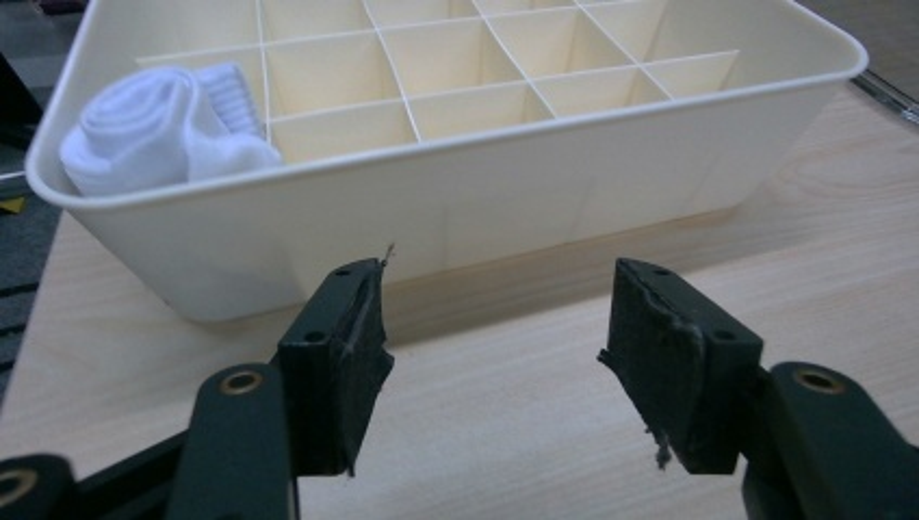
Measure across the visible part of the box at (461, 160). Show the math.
True size ≈ 27.3 cm
Opposite edges: (29, 160), (781, 160)
Size in pixels = 781 - 29 = 752 px
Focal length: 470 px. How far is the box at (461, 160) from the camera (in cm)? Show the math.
Distance from the camera = focal length · true size / size in pixels = 470 · 27.3 / 752 = 17.1 cm
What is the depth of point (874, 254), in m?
0.220
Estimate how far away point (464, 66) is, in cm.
26.8
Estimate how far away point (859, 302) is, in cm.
20.3
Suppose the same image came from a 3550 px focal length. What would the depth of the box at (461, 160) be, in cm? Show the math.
Distance from the camera = focal length · true size / size in pixels = 3550 · 27.3 / 752 = 128.9 cm
